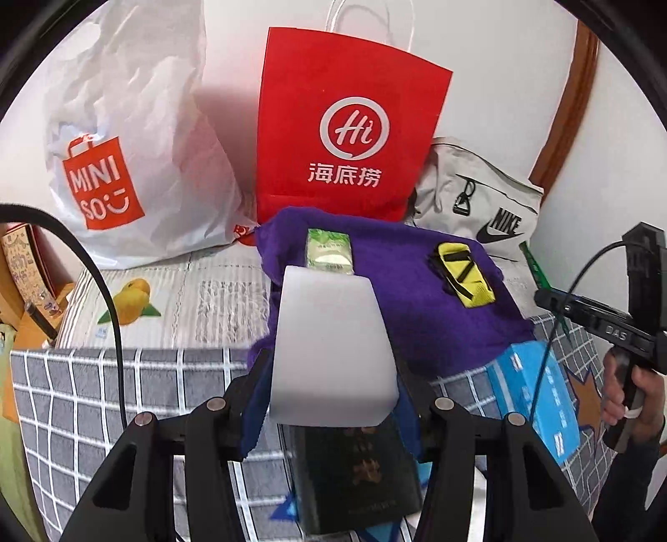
How long would a straight line from the dark packet at (x=359, y=475) to the red paper bag at (x=346, y=146) be?
a: 32 cm
b: 17 cm
Answer:
a
How long would a straight line from the small green tissue pack at (x=329, y=252) to point (x=239, y=436) be?
a: 6 cm
b: 3 cm
c: 12 cm
d: 24 cm
Answer:
d
How long would a straight line from the white foam block at (x=329, y=350) to the purple towel at (x=400, y=300) be?
a: 34 cm
b: 13 cm
c: 21 cm
Answer:
c
How long would a straight line from point (x=446, y=181) to point (x=382, y=360) be?
a: 37 cm
b: 71 cm
c: 136 cm
d: 19 cm
Answer:
a
